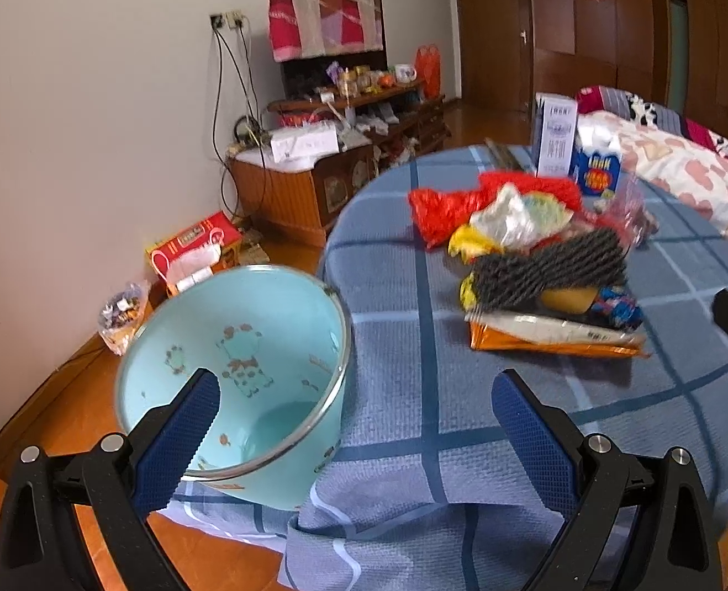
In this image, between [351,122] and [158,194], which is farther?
[351,122]

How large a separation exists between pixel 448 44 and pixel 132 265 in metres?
3.770

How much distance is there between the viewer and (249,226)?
5.081 feet

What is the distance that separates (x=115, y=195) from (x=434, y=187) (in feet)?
3.811

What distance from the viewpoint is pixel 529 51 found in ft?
8.489

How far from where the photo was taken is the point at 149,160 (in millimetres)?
1039

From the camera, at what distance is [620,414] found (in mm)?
170

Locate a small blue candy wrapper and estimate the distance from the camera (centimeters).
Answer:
[617,307], 22.0 centimeters

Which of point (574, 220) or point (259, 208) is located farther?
point (259, 208)

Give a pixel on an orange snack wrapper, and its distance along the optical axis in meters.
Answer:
(554, 343), 0.212 meters

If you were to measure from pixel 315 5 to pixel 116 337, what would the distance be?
1.629m

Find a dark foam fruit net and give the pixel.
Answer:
[548,269]

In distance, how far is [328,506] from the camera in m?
0.239

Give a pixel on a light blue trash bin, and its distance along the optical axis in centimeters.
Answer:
(244, 373), 41.0 centimeters

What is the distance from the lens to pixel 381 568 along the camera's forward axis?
18.7cm

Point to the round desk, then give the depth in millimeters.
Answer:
(465, 412), 195 millimeters

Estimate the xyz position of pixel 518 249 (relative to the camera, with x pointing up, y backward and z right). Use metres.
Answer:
(0.032, -0.226, 0.111)

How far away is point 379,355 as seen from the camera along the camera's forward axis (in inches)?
9.25

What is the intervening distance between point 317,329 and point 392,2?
279.2 centimetres

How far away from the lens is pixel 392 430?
0.200 m

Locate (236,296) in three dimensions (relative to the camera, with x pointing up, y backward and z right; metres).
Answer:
(-0.001, -0.349, -0.137)

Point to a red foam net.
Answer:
(465, 208)

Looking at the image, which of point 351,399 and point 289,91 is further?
point 289,91
